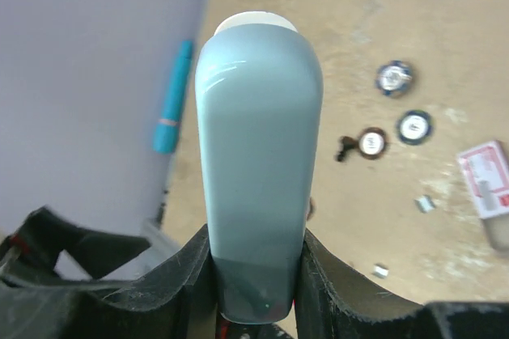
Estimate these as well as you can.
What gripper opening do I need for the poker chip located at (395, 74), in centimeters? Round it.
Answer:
4 cm
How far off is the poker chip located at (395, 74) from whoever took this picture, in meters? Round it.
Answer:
0.39 m
